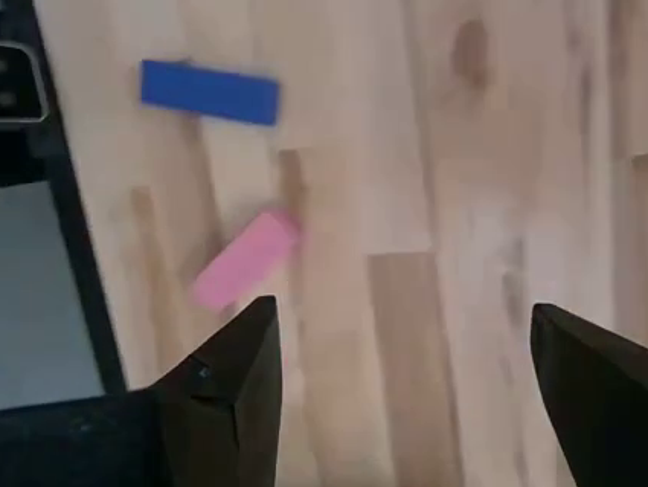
What depth does the camera see the spot at (529, 406) at?
27.1 centimetres
Work out how far the spot at (307, 52) is from the camera's viewpoint.
26.7 centimetres
Which is closest to the camera between the spot at (625, 452) and the spot at (511, 463)?
the spot at (625, 452)
distance from the spot at (230, 307) to the spot at (529, 406)?
18.9 centimetres
